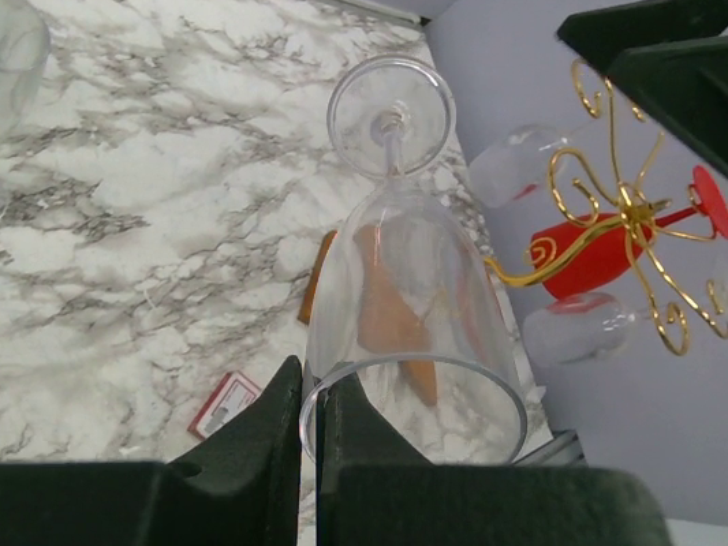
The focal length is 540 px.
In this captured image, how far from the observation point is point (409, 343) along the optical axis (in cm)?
12.0

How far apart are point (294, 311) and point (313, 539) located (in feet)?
1.776

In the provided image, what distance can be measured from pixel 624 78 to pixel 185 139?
445 millimetres

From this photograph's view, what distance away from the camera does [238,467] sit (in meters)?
0.072

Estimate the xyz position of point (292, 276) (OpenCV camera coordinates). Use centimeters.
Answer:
(-8.0, 0.4, 59.9)

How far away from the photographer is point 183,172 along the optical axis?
549mm

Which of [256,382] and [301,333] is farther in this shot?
[301,333]

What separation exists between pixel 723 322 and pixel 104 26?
63.4 cm

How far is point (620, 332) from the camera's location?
1.630 ft

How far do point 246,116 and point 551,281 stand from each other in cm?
38.9

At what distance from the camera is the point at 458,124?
964 mm

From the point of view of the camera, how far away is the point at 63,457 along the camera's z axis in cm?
39.9

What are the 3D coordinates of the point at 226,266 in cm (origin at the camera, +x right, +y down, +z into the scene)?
(-14.2, -0.6, 54.7)

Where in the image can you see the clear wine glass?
[409,287]

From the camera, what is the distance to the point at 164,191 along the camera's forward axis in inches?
20.78

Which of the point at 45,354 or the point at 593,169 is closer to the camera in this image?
the point at 45,354

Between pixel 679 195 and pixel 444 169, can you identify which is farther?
pixel 444 169

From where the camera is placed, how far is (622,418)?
2.633ft
